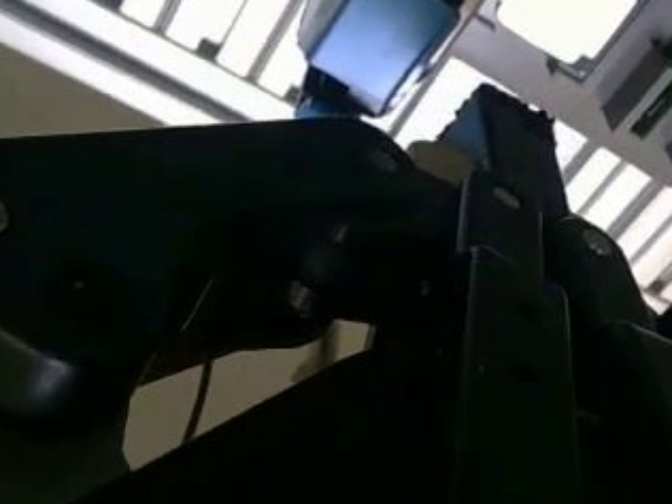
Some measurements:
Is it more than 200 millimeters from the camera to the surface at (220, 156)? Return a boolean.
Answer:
false
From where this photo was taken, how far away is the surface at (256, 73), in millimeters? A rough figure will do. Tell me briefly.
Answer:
Around 347 millimeters.
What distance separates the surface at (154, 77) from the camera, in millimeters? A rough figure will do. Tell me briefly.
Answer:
Depth: 356 millimeters.
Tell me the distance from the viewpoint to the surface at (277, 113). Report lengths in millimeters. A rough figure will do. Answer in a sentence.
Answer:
The depth is 357 millimeters.
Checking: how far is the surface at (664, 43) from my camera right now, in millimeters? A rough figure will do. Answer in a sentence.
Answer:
It's roughly 311 millimeters from the lens.
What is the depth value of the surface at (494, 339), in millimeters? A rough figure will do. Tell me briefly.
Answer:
Roughly 87 millimeters.
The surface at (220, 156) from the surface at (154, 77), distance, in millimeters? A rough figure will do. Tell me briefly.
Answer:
~263 millimeters
